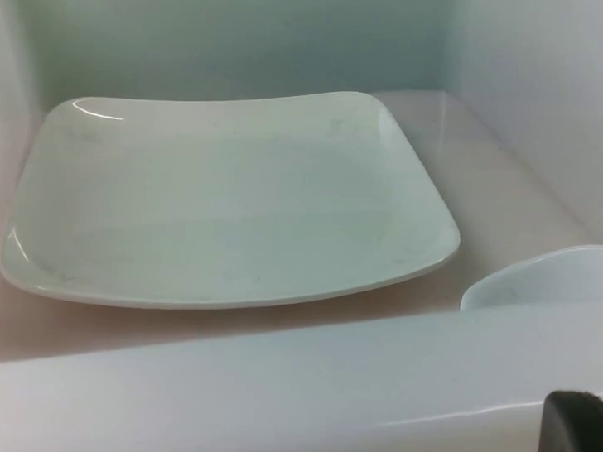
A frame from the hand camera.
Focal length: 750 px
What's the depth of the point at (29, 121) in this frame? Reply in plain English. 21.2in.
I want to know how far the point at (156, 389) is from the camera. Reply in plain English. Depth: 5.4in.
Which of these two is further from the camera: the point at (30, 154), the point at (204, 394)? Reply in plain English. The point at (30, 154), by depth.
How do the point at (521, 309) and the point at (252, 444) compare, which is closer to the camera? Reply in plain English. I'd say the point at (252, 444).
